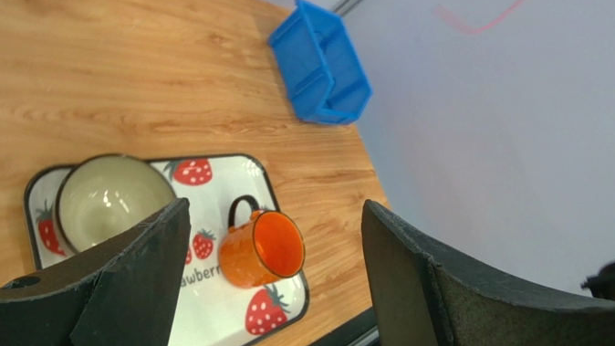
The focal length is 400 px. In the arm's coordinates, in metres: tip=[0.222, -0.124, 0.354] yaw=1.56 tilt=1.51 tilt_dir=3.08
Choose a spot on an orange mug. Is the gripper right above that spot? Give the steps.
Orange mug: at (256, 266)
Spot straight below the gripper: (41, 341)
Gap right in the picture ≈ 0.194 m
Gap up in the picture ≈ 0.101 m
Picture right, in the arm's axes = (cos(yaw), sin(yaw)) = (cos(1.56), sin(1.56)) = (0.011, 1.000)
Picture up, in the arm's axes = (-sin(yaw), cos(yaw)) = (-1.000, 0.011)
Move = gap right × picture right + gap up × picture up = 0.194 × (0.011, 1.000) + 0.101 × (-1.000, 0.011) = (-0.099, 0.195) m
New position = tip + move = (0.222, -0.124) + (-0.099, 0.195) = (0.123, 0.071) m
Length of the move = √((-0.099)² + 0.195²) = 0.219 m
Lined up (within 0.02 m)? 0.219 ≥ 0.02, so no
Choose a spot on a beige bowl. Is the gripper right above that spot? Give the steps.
Beige bowl: at (113, 191)
Spot straight below the gripper: (41, 341)
Gap right in the picture ≈ 0.018 m
Gap up in the picture ≈ 0.159 m
Picture right, in the arm's axes = (cos(yaw), sin(yaw)) = (cos(1.56), sin(1.56)) = (0.011, 1.000)
Picture up, in the arm's axes = (-sin(yaw), cos(yaw)) = (-1.000, 0.011)
Move = gap right × picture right + gap up × picture up = 0.018 × (0.011, 1.000) + 0.159 × (-1.000, 0.011) = (-0.159, 0.020) m
New position = tip + move = (0.222, -0.124) + (-0.159, 0.020) = (0.063, -0.104) m
Length of the move = √((-0.159)² + 0.020²) = 0.160 m
Lined up (within 0.02 m)? 0.160 ≥ 0.02, so no
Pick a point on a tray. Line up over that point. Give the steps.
Tray: at (219, 311)
Spot straight below the gripper: (41, 341)
Gap right in the picture ≈ 0.194 m
Gap up in the picture ≈ 0.061 m
Picture right, in the arm's axes = (cos(yaw), sin(yaw)) = (cos(1.56), sin(1.56)) = (0.011, 1.000)
Picture up, in the arm's axes = (-sin(yaw), cos(yaw)) = (-1.000, 0.011)
Move = gap right × picture right + gap up × picture up = 0.194 × (0.011, 1.000) + 0.061 × (-1.000, 0.011) = (-0.059, 0.195) m
New position = tip + move = (0.222, -0.124) + (-0.059, 0.195) = (0.163, 0.071) m
Length of the move = √((-0.059)² + 0.195²) = 0.204 m
Already lined up (within 0.02 m)? 0.204 ≥ 0.02, so no
